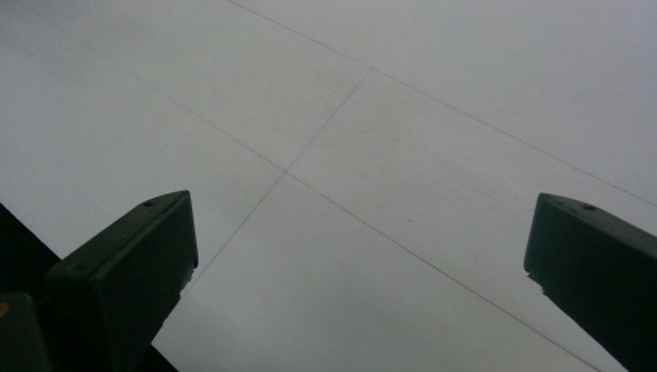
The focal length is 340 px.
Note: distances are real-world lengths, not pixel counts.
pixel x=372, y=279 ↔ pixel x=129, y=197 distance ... 14.6 cm
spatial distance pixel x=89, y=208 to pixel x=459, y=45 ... 25.4 cm
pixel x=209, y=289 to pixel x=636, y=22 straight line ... 32.0 cm
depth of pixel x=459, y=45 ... 22.9 cm
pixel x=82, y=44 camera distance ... 24.6 cm
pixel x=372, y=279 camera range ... 17.0 cm
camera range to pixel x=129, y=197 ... 19.4 cm
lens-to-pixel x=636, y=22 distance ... 22.8 cm
